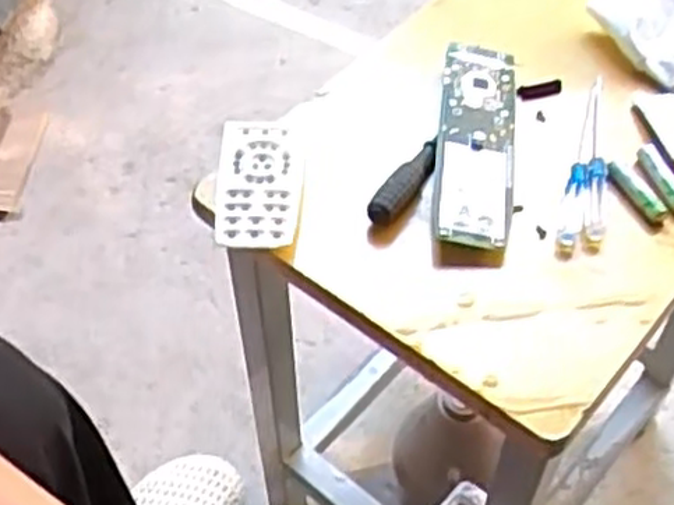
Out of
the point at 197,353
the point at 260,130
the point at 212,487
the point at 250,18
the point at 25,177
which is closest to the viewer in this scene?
the point at 260,130

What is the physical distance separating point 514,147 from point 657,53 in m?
0.12

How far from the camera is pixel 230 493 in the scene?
82.4 centimetres

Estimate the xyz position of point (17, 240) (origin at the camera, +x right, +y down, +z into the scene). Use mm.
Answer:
(-358, -13, 1053)

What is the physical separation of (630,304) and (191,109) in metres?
0.80

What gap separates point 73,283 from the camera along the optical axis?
1.02 m

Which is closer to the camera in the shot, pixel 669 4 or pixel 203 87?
pixel 669 4

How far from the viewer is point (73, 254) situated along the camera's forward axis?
1038 millimetres

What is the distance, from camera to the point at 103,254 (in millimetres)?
1039

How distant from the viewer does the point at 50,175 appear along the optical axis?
1.09 m

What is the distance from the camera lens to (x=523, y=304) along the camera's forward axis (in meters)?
0.46

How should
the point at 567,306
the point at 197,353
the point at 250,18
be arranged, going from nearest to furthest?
the point at 567,306, the point at 197,353, the point at 250,18

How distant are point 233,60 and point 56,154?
257mm

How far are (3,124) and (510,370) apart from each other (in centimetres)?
86.2

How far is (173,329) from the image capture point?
0.97m

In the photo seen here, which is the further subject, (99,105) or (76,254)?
(99,105)

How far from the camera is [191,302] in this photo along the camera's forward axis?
997 mm

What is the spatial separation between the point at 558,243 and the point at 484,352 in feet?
0.26

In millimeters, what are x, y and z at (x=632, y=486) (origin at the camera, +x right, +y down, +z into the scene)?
(268, 212, 844)

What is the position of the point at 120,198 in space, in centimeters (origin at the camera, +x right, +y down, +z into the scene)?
(-25.0, -6.2, 108.2)

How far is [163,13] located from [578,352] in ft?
3.21

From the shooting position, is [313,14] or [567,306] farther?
[313,14]

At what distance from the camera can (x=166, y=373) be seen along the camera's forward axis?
0.93m
